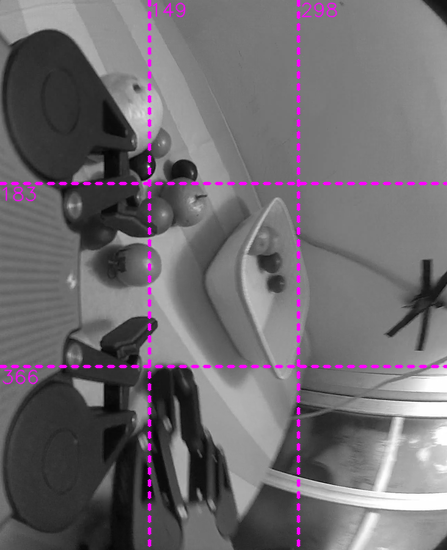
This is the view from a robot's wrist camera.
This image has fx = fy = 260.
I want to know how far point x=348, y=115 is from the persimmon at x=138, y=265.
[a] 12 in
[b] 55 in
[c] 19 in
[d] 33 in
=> [a]
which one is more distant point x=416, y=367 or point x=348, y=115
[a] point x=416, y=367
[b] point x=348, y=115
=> [a]
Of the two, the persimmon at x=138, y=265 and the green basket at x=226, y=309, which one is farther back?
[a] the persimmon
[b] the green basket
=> [b]
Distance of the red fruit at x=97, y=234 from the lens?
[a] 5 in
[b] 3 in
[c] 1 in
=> [a]
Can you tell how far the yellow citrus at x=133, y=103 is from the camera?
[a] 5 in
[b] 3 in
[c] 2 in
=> [a]
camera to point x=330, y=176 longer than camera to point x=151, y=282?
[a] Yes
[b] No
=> [a]
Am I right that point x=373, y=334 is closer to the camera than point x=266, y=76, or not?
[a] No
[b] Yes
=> [a]
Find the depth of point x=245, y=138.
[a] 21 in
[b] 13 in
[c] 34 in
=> [b]
